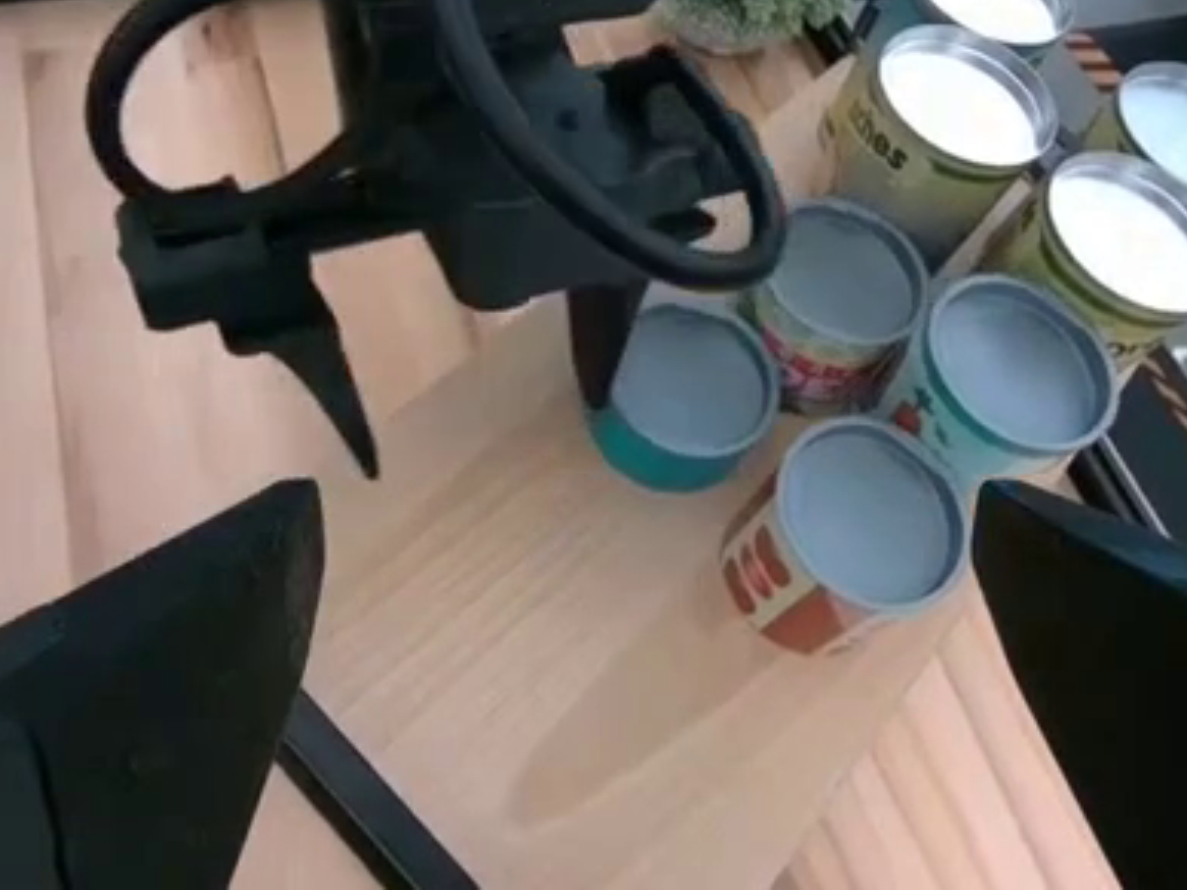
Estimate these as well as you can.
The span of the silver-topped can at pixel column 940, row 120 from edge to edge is 8 cm.
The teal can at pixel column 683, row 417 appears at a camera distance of 35 cm.
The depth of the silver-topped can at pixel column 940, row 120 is 35 cm.
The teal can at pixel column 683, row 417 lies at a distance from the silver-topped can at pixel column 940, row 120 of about 14 cm.
